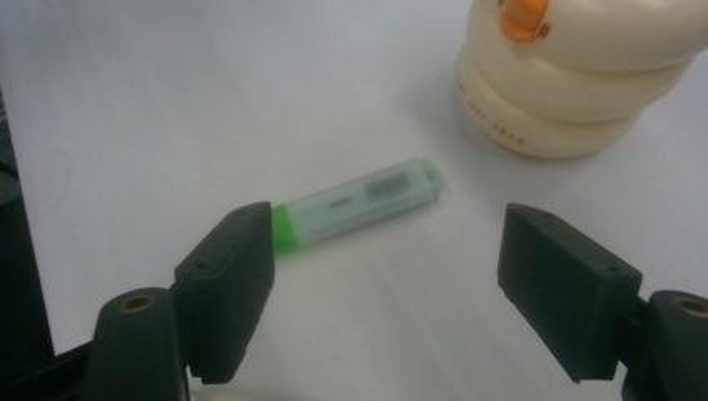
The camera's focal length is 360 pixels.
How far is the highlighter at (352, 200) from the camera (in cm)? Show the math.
Real span: about 2.4 cm
Edge pixels: (346, 183), (361, 226)
Span in the image = sqrt((361 - 346)^2 + (226 - 183)^2) = 46 px
Depth = focal length * real span / span in the image = 360 * 2.4 / 46 = 18.8 cm
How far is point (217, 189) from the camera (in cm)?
21.1
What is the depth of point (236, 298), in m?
0.072
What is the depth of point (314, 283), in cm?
18.5
